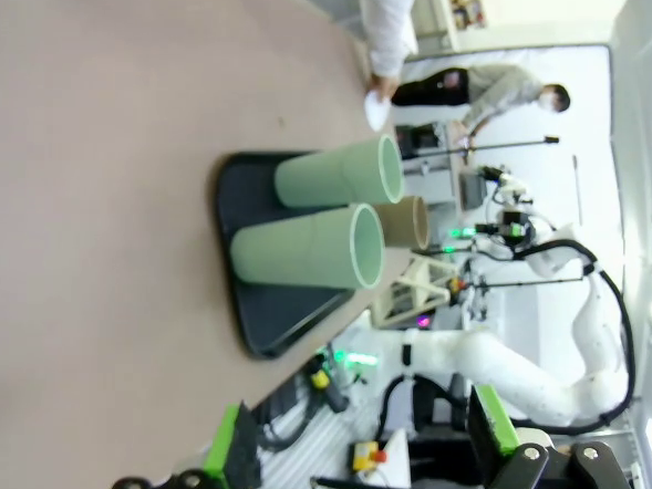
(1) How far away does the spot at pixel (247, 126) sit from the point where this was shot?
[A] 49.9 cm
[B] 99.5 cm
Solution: A
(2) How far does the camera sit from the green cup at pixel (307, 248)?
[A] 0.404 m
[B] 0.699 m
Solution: A
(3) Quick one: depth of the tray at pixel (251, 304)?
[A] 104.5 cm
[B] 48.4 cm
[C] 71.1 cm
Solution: B
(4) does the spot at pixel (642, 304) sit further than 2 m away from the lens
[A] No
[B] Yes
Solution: B
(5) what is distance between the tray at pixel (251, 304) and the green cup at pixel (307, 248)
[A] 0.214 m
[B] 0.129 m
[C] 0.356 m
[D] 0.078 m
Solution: B
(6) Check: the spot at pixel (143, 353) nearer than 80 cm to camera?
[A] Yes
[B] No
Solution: A
